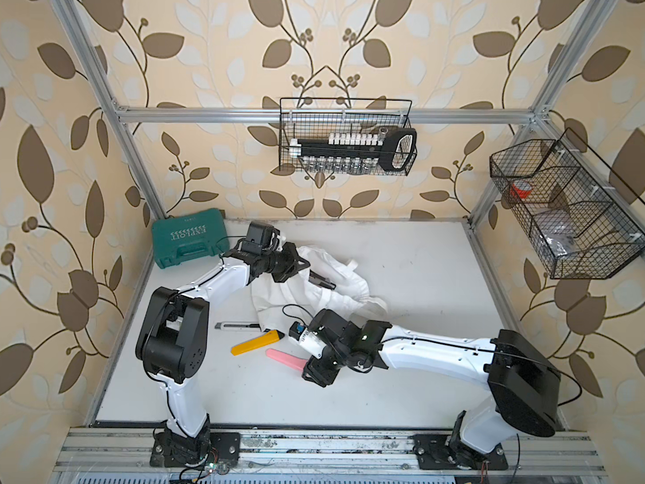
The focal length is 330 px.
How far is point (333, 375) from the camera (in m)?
0.728
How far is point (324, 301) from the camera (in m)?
0.855
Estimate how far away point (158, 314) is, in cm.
48.5
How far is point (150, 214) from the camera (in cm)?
120.2
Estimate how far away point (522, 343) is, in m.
0.467
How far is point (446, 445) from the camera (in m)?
0.754
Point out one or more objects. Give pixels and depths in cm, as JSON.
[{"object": "red item in basket", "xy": [519, 188], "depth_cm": 89.1}, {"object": "aluminium front rail", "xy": [523, 456], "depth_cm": 72.5}, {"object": "black socket bit holder", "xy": [338, 153], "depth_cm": 87.3}, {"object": "green plastic tool case", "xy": [196, 235], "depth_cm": 111.9}]
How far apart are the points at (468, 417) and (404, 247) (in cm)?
64.7
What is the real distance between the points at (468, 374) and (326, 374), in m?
0.323
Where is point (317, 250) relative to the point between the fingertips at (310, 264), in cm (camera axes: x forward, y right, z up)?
0.3, 2.1, 4.1
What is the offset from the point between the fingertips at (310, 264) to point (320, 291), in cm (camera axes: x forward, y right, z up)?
-6.1, 2.6, -6.9
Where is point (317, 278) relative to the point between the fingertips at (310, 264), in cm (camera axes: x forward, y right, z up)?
8.3, 2.6, -4.5
